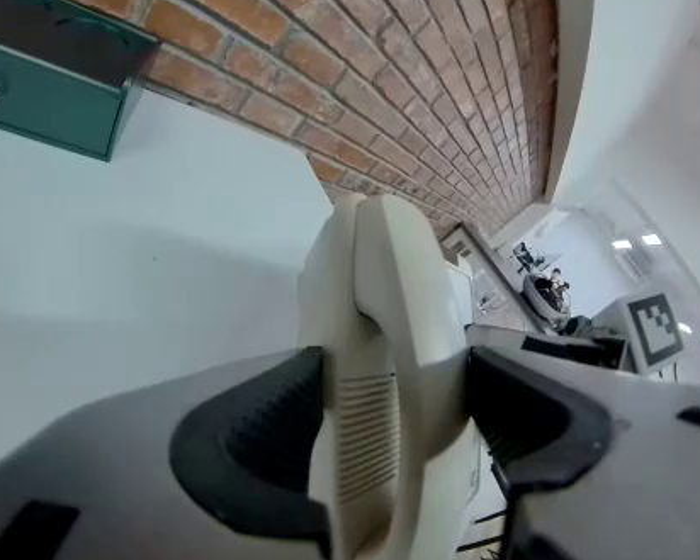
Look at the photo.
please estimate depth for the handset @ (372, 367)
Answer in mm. approx. 110 mm
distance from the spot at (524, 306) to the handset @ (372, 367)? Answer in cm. approx. 145.6 cm
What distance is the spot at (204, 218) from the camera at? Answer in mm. approx. 246 mm
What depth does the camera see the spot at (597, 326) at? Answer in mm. approx. 164 mm
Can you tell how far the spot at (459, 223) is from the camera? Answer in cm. approx. 140.2 cm
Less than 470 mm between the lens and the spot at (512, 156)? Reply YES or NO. NO
